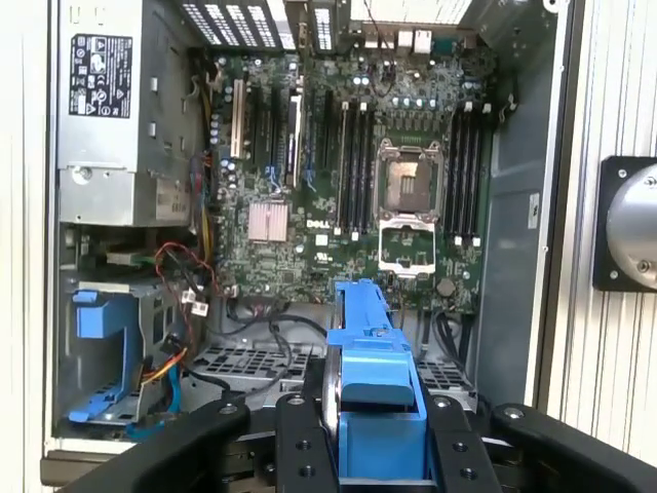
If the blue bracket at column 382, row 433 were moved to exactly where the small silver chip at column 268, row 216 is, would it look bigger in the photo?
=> no
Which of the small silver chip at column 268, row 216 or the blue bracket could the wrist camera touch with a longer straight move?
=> the small silver chip
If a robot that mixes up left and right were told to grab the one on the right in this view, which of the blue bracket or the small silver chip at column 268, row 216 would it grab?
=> the small silver chip
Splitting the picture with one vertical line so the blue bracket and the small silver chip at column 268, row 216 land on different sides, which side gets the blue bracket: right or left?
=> right
